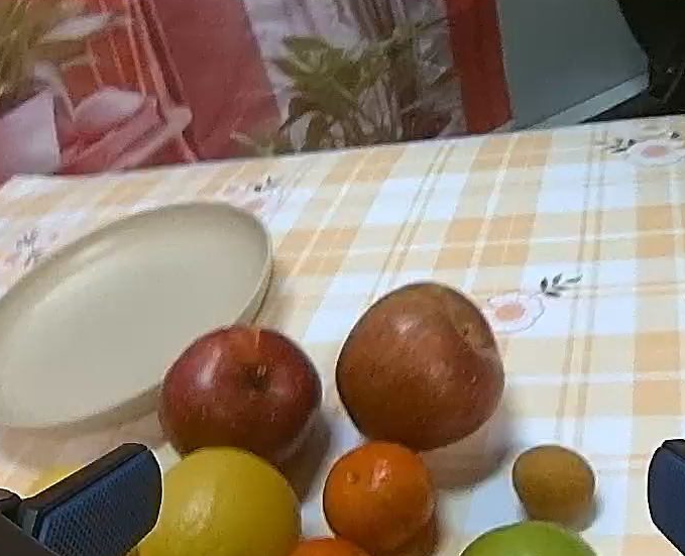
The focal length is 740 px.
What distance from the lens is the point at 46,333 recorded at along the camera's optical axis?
44.3 cm

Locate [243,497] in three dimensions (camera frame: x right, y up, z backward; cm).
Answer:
(-3.3, -7.2, -23.8)

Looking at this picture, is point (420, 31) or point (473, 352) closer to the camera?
point (473, 352)

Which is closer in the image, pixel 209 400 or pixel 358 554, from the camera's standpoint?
pixel 358 554

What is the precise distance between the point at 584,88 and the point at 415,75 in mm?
709

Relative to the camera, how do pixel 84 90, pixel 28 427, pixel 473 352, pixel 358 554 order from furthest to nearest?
pixel 84 90
pixel 28 427
pixel 473 352
pixel 358 554

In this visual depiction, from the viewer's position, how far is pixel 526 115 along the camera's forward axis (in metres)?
1.560

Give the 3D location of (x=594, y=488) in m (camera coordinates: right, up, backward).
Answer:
(0.086, -0.073, -0.243)

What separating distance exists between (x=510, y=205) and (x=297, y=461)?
8.00 inches

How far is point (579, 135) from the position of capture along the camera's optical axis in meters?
0.478

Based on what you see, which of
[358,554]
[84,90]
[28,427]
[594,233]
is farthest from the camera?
[84,90]

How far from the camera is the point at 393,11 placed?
98.1 centimetres

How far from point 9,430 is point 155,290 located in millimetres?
123

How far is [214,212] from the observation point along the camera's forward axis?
0.468 meters

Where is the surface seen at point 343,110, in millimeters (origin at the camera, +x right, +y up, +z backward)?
(0, 224, -995)

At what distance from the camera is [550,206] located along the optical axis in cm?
41.4

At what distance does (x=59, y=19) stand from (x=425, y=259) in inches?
22.10

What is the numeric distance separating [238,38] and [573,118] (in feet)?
3.013

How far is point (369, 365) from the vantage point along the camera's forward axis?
0.894 ft

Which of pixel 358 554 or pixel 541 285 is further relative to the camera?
pixel 541 285

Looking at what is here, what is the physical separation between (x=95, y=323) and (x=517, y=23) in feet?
4.094

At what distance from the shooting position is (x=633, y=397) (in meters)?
0.282

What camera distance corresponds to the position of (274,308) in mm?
410
